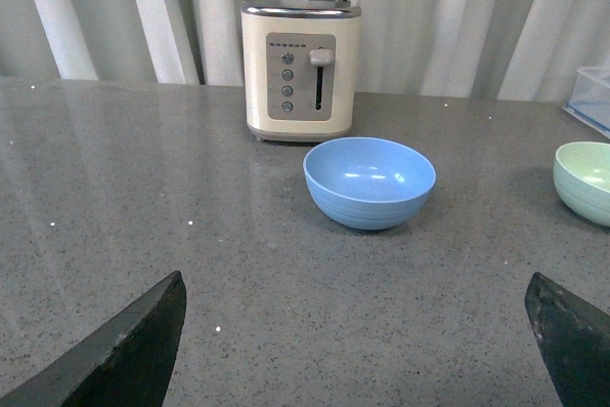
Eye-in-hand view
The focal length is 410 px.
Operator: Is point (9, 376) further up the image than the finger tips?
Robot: no
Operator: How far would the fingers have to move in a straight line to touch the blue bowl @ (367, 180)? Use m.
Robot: 0.393
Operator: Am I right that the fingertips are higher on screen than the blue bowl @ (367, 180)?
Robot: no
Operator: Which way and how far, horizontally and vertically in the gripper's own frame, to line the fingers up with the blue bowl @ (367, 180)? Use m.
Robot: 0.056 to the right; 0.155 down
